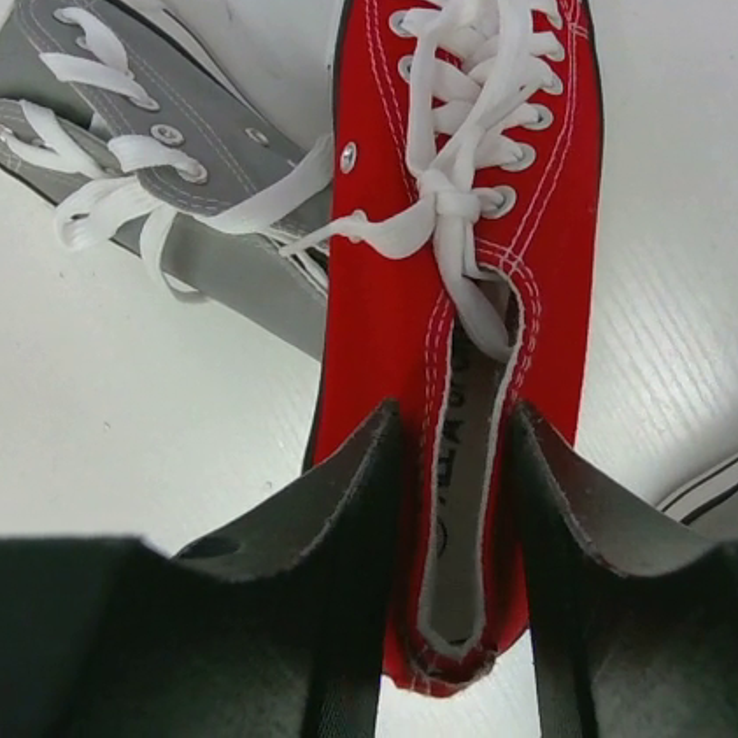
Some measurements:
- If the image were flipped top to bottom before planning, on which side, left or right, would the grey sneaker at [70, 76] appear?
- Left.
- Suppose the robot spins its wrist half a turn around the camera's viewing axis. Would the red shoe then appear left or right of the grey sneaker?
- Left.
